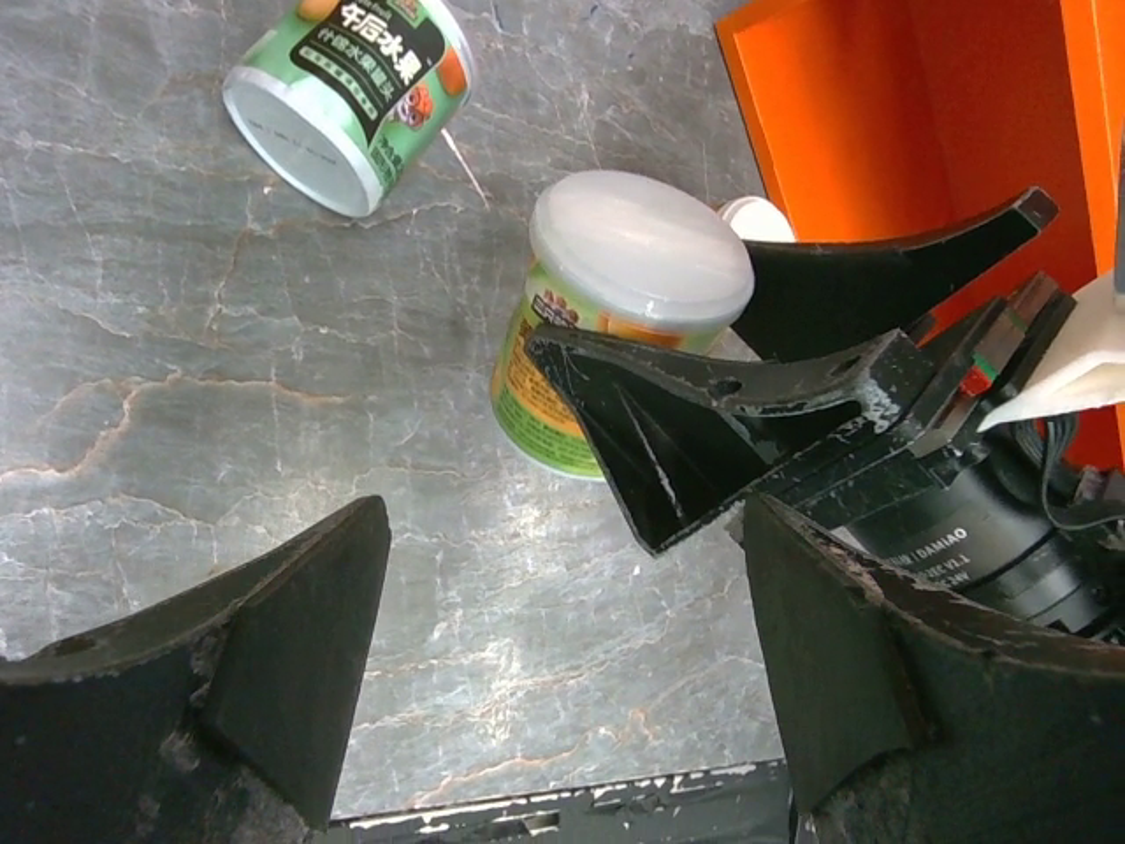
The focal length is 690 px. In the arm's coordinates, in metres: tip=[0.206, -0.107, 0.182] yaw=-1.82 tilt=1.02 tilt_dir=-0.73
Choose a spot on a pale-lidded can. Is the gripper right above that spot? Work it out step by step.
Pale-lidded can: pixel (341, 95)
Where the gripper would land: (315, 459)
Gap right in the picture ≈ -0.011 m (measured in the arm's xy plane; from this camera angle, the point appears right of the landing spot)
Gap up in the picture ≈ 0.124 m
Picture right, in the arm's axes = (cos(yaw), sin(yaw)) = (cos(-1.82), sin(-1.82)) = (-0.247, -0.969)
Picture up, in the arm's axes = (-sin(yaw), cos(yaw)) = (0.969, -0.247)
Move = gap right · picture right + gap up · picture up = -0.011 · (-0.247, -0.969) + 0.124 · (0.969, -0.247) = (0.123, -0.020) m
New position = tip + move = (0.206, -0.107) + (0.123, -0.020) = (0.329, -0.127) m
Length of the move = √(0.123² + (-0.020)²) = 0.125 m
Lined up (within 0.02 m)? 0.125 ≥ 0.02, so no
